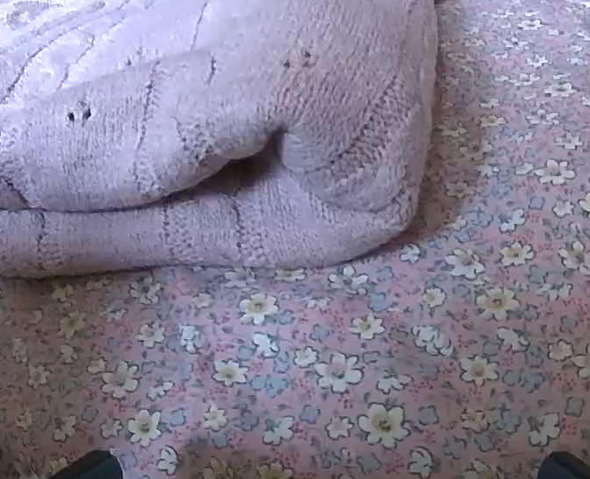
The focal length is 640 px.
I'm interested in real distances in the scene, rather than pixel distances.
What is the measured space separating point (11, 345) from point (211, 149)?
0.11 m

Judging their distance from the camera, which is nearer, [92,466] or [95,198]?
[92,466]

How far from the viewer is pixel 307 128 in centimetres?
17.4

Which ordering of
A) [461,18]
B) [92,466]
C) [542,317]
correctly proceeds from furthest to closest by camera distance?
[461,18] → [542,317] → [92,466]

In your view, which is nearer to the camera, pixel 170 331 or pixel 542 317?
pixel 542 317

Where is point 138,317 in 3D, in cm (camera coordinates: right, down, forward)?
(-5.3, 2.6, 21.5)

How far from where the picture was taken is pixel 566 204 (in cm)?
20.0

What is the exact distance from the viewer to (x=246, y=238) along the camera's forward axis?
0.681 feet

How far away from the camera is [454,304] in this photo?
7.41 inches

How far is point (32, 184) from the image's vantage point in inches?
8.24

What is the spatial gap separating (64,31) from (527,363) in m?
0.25

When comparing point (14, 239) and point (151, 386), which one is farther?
point (14, 239)

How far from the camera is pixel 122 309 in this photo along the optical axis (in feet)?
0.72

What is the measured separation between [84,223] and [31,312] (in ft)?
0.14

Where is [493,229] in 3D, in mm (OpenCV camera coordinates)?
(63, -4, 202)

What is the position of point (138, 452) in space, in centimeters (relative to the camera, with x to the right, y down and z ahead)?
(-4.6, 6.0, 17.7)

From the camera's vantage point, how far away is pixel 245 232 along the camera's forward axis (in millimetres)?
208

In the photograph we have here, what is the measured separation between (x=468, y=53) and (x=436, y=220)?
10.9 cm

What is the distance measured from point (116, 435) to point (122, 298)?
55 millimetres

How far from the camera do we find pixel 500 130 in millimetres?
233

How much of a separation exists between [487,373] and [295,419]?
0.05 metres

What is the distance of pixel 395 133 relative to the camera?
0.18 metres

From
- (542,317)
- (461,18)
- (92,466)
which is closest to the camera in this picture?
(92,466)
